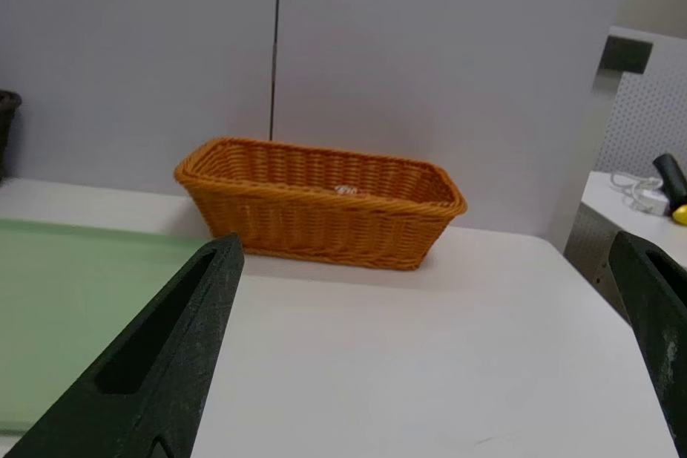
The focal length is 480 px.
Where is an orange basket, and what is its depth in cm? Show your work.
Pixel: (320, 214)
Edge pixels: (183, 187), (450, 221)
Apparent size = √((450 - 183)² + (221 - 187)²) = 269 px
Actual size ≈ 25.5 cm
Depth = focal length × actual size / apparent size = 480 × 25.5 / 269 = 45.5 cm
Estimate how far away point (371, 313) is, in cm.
43.3
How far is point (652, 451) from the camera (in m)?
0.321
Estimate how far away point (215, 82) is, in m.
0.581
